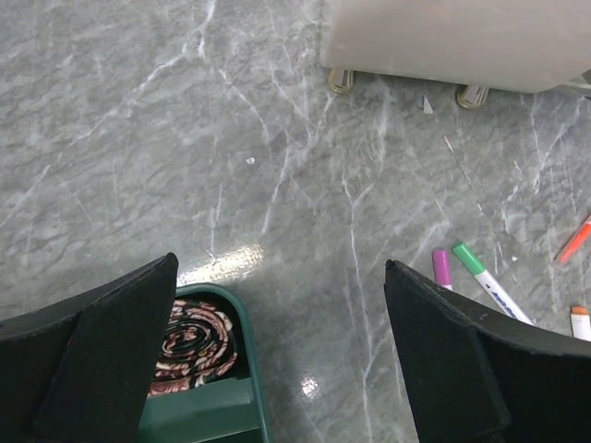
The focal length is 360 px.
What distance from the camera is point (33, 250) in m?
0.303

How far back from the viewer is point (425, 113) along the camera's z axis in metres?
0.345

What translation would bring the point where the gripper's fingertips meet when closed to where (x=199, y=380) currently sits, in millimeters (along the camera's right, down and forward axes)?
(-54, 82, 80)

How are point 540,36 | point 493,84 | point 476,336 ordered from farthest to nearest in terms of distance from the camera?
1. point 493,84
2. point 540,36
3. point 476,336

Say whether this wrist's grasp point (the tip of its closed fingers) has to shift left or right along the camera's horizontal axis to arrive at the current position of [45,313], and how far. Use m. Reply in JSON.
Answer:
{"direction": "left", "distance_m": 0.055}

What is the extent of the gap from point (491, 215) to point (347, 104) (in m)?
0.170

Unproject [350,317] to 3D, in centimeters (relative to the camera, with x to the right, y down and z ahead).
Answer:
(4.8, 8.0, 31.2)

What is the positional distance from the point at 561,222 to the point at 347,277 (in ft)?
0.696

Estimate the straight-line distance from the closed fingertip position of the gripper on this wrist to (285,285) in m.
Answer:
0.167

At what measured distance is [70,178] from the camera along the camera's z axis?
0.314 meters

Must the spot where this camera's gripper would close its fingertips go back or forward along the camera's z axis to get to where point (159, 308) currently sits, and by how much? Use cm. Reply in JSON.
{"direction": "back", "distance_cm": 2.0}

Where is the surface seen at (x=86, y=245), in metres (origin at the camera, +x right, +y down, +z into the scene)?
(-0.178, 0.019, 0.307)

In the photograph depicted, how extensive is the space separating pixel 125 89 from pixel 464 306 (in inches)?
13.44

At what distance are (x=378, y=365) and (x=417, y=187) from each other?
162 millimetres

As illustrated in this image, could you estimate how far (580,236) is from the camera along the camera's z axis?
0.330m

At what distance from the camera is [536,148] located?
34.7 centimetres

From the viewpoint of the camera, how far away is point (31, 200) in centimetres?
30.9

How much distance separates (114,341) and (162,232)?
8.87 inches

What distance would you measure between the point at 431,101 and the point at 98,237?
33.0cm

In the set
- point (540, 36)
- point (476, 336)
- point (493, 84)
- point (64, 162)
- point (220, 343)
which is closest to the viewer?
point (476, 336)

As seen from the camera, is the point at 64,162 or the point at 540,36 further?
the point at 64,162

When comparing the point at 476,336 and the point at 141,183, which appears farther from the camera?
the point at 141,183

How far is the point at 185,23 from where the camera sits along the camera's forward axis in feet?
1.123

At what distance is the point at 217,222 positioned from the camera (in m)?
0.317

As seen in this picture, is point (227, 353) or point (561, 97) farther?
point (561, 97)

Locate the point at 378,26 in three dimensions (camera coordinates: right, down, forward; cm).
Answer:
(4.7, -11.1, 20.2)

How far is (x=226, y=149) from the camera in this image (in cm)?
32.7
